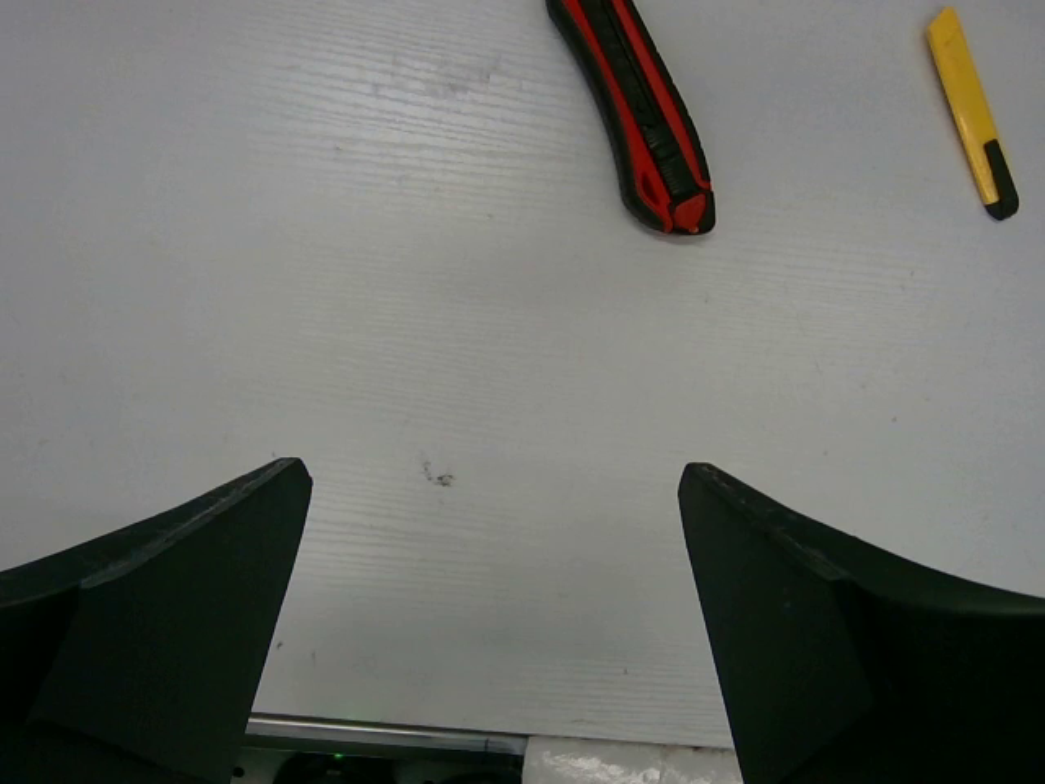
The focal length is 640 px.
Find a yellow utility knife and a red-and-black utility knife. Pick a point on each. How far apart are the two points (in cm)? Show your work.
Yellow utility knife: at (952, 56), depth ≈ 29.1 cm
Red-and-black utility knife: at (662, 167), depth ≈ 28.4 cm
Difference across the image ≈ 14.7 cm
Depth difference = 29.1 - 28.4 = 0.7 cm
Total distance = sqrt(difference across the image^2 + depth difference^2) = sqrt(14.7^2 + 0.7^2) = 14.7 cm
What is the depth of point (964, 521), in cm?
33.5
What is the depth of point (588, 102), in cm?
29.4
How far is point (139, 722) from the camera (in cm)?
8.4
